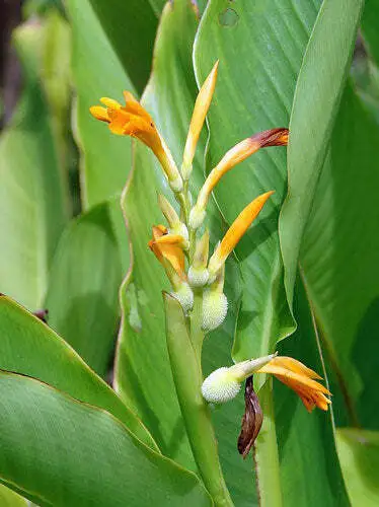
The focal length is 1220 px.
<question>What's farther from the viewpoint: the withered brown petal near column 249, row 420 or the large green leaf near column 87, row 286? Format: JSON</question>
<answer>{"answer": "large green leaf"}</answer>
<question>Let me know the length of the withered brown petal near column 249, row 420. Report lengths in inches. Format: JSON</question>
<answer>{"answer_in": 1.4}</answer>
<question>What gripper opening do I need for the spiky seed capsule near column 220, row 386 (inches)? Format: JSON</question>
<answer>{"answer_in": 0.5}</answer>
<question>What's the real length of the orange canna flower near column 199, row 120, longest dimension (inches)? Format: JSON</question>
<answer>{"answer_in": 2.1}</answer>
